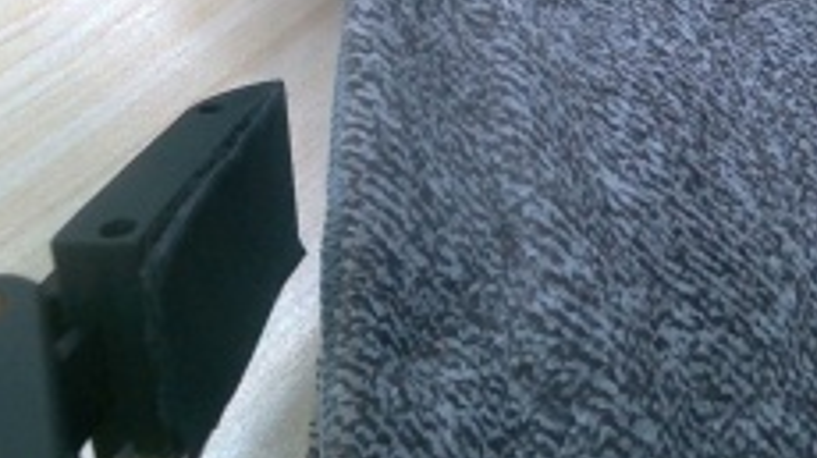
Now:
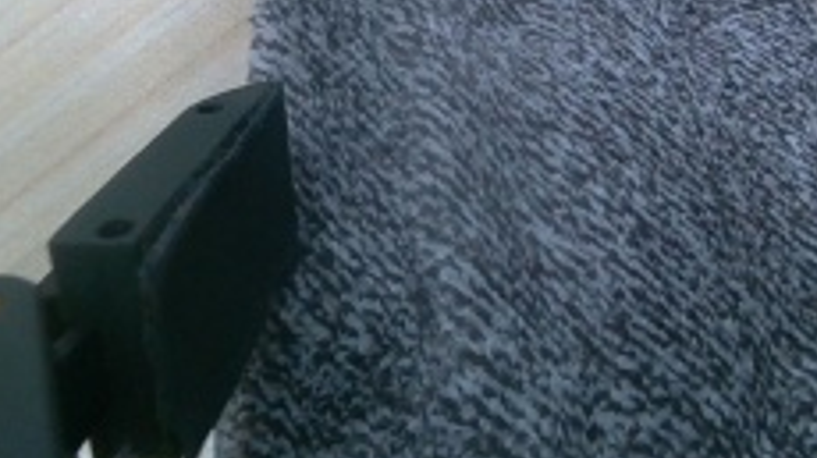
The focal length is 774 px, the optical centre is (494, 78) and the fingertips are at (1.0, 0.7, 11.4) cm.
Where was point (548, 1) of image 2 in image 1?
out of view
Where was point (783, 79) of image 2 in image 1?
[815, 59]
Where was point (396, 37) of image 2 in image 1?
[472, 13]
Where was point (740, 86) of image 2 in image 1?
[776, 65]
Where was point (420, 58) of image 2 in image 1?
[497, 30]
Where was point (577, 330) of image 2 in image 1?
[642, 260]
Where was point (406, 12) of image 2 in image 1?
out of view
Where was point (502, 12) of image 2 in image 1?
out of view
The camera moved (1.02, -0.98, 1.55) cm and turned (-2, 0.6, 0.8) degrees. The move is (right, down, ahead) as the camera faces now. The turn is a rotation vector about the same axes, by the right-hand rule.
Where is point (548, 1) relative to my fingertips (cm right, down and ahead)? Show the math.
In image 1: out of view, so can't triangulate
Depth ≈ 13.3 cm
Right of the camera = (x - centre x) · depth / focal length = (548 - 494) · 13.3 / 774 = 0.9 cm
Down from the camera = (y - centre y) · depth / focal length = (1 - 78) · 13.3 / 774 = -1.3 cm
Offset = (right, down, depth) - fingertips = (0.9, -1.3, 13.3) - (1.0, 0.7, 11.4) = (-0.1, -2.0, 1.9) cm
Would closing now pinch that exact spot? no
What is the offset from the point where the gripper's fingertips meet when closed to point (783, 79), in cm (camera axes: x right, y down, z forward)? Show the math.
In image 1: (815, 59)
Lens distortion: small
With the camera's turn undone = (815, 59) rotated by (2, -0.6, -0.8) degrees = (806, 28)
Shift in y = 28 - 79 = -51 px
Pixels from centre = 28 - 78 = -50 px
Depth = (focal length · move down - pixels from centre · move ahead) / shift = (774 · (-0.98) - (-50) · 1.55) / (-51) = (-758.52 - (-77.5)) / (-51) = -681.02 / (-51) = 13.4 cm
Right of the camera = (x - centre x) · depth / focal length = (783 - 494) · 13.4 / 774 = 5.0 cm
Down from the camera = (y - centre y) · depth / focal length = (79 - 78) · 13.4 / 774 = 0.0 cm
Offset = (right, down, depth) - fingertips = (5.0, 0.0, 13.4) - (1.0, 0.7, 11.4) = (4.0, -0.7, 2.0) cm
Would closing now pinch that exact spot? no
